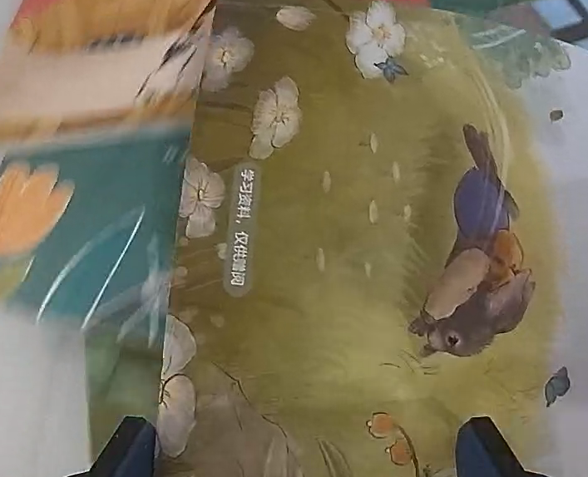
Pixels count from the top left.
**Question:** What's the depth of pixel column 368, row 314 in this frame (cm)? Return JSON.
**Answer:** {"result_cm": 12}

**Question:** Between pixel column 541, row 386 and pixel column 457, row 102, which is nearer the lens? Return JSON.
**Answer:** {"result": "pixel column 541, row 386"}

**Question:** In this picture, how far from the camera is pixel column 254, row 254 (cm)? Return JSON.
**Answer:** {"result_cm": 13}

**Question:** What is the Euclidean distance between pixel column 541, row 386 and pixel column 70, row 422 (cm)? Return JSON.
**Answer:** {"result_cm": 14}

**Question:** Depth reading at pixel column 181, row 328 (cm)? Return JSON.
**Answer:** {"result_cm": 12}

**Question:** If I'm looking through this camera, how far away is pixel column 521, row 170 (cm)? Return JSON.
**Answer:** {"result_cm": 14}

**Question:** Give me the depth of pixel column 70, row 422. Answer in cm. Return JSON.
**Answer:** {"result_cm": 14}

